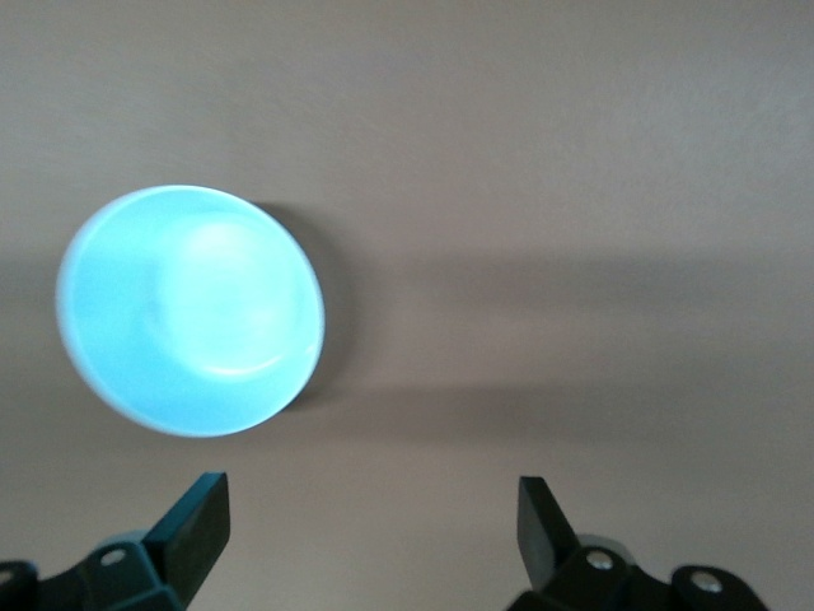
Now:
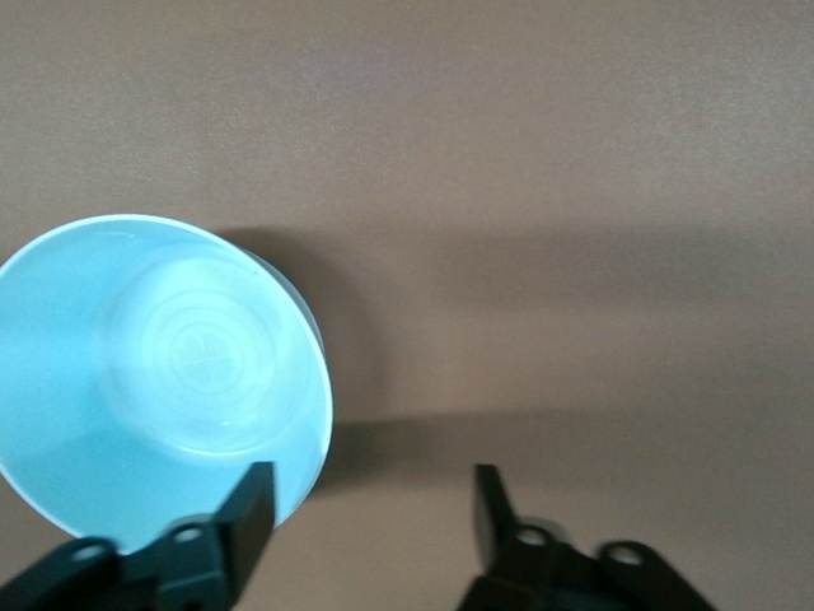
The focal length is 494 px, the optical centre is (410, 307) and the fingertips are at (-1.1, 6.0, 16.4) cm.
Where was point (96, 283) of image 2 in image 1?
[153, 236]
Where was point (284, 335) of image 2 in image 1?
[286, 285]
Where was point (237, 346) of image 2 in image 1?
[250, 291]
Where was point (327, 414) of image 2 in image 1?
[313, 353]
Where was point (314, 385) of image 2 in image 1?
[304, 322]
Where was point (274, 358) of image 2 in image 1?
[277, 303]
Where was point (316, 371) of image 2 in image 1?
[306, 312]
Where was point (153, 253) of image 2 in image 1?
[197, 217]
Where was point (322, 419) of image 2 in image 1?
[308, 355]
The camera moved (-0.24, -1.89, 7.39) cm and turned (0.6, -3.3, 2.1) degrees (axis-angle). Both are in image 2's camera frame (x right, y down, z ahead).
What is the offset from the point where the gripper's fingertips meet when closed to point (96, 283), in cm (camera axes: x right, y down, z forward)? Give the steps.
Match in image 1: (153, 236)
Lens distortion: small
Without the rotation = (153, 236) rotated by (-0.6, 3.3, -2.1) degrees = (186, 252)
Shift in x = 186 − 96 = 90 px
Pixels from centre = 186 − 410 = -224 px
Depth = (focal length × move right − pixels from centre × move ahead) / shift = (494 × (-0.24) − (-224) × 7.39) / 90 = (-118.56 − (-1655.36)) / 90 = 1536.8 / 90 = 17.1 cm
Right of the camera = (x − centre x) × depth / focal length = (96 − 410) × 17.1 / 494 = -10.9 cm
Down from the camera = (y − centre y) × depth / focal length = (283 − 307) × 17.1 / 494 = -0.8 cm
From the fingertips = (right, down, depth) − fingertips = (-10.9, -0.8, 17.1) − (-1.1, 6.0, 16.4) = (-9.8, -6.8, 0.7) cm
Between the fingers? no
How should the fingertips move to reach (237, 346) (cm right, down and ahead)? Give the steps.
Match in image 1: (250, 291)
Lens distortion: small
Without the rotation = (250, 291) rotated by (-0.6, 3.3, -2.1) degrees = (281, 302)
Shift in x = 281 − 237 = 44 px
Pixels from centre = 281 − 410 = -129 px
Depth = (focal length × move right − pixels from centre × move ahead) / shift = (494 × (-0.24) − (-129) × 7.39) / 44 = (-118.56 − (-953.31)) / 44 = 834.75 / 44 = 19.0 cm
Right of the camera = (x − centre x) × depth / focal length = (237 − 410) × 19.0 / 494 = -6.7 cm
Down from the camera = (y − centre y) × depth / focal length = (346 − 307) × 19.0 / 494 = 1.5 cm
From the fingertips = (right, down, depth) − fingertips = (-6.7, 1.5, 19.0) − (-1.1, 6.0, 16.4) = (-5.6, -4.5, 2.6) cm
Between the fingers? no
